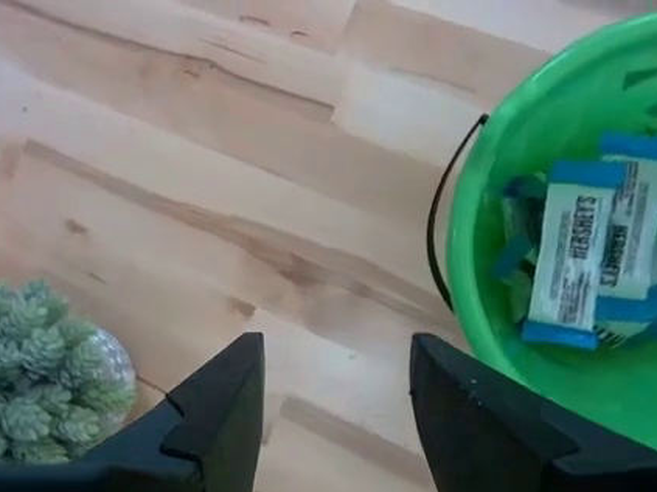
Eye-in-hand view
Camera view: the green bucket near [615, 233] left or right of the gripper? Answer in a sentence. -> To reach the green bucket near [615, 233], the hand has to go right.
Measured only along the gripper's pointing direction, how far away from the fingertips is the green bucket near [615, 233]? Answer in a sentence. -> The forward offset of the green bucket near [615, 233] from the gripper's fingertips along the gripper's pointing direction is 14 centimeters.
